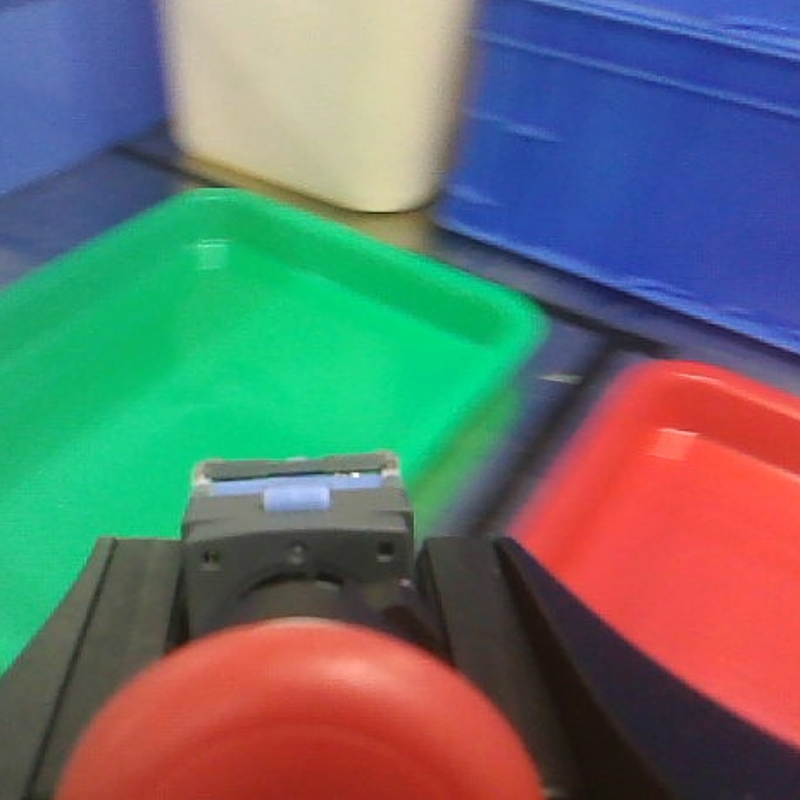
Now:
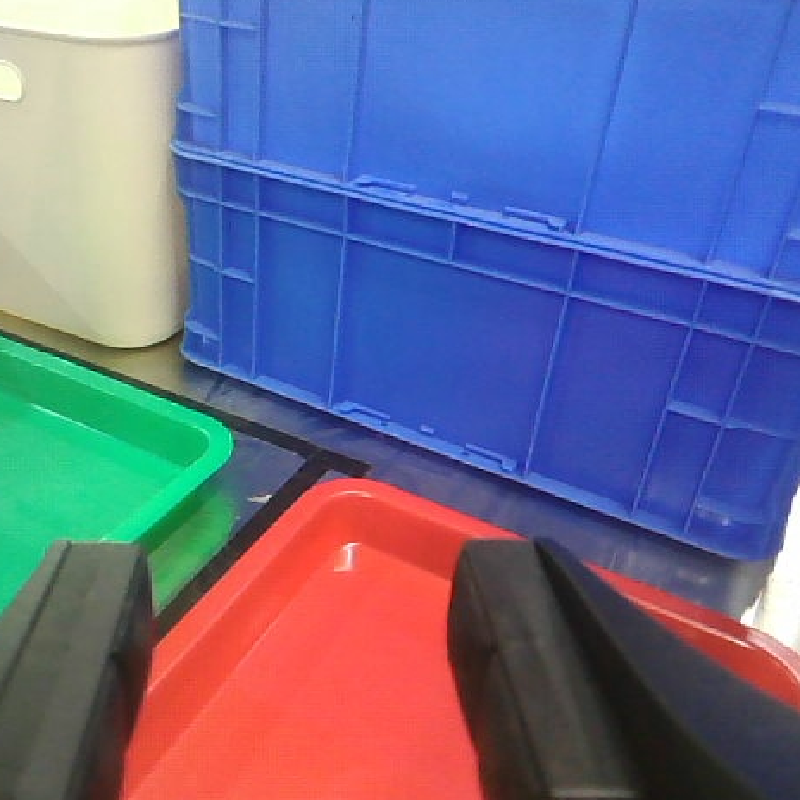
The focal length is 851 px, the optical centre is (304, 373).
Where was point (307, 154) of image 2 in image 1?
out of view
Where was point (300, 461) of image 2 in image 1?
[597, 339]
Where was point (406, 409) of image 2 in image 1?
[718, 288]
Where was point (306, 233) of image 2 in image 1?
[630, 83]
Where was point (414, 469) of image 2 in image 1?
[728, 355]
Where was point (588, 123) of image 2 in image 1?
out of view
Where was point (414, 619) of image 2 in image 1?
[776, 519]
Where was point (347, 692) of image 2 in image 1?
[723, 592]
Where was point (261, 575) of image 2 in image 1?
[617, 463]
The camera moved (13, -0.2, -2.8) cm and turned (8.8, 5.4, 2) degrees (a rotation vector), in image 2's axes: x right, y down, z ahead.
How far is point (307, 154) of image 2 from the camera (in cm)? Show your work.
In image 1: out of view, so can't triangulate
Depth: about 52.1 cm
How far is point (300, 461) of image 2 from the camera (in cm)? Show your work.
In image 1: (597, 339)
Lens distortion: small
With the camera's turn undone = (597, 339) rotated by (-8.8, -5.4, -2) degrees = (512, 461)
Disparity in x = 512 - 300 = 212 px
Pixels from centre = 512 - 304 = 208 px
Depth = (focal length * move right - pixels from centre * move ahead) / disparity = (851 * 13 - 208 * (-2.8)) / 212 = (11063 - (-582.4)) / 212 = 11645.4 / 212 = 54.9 cm
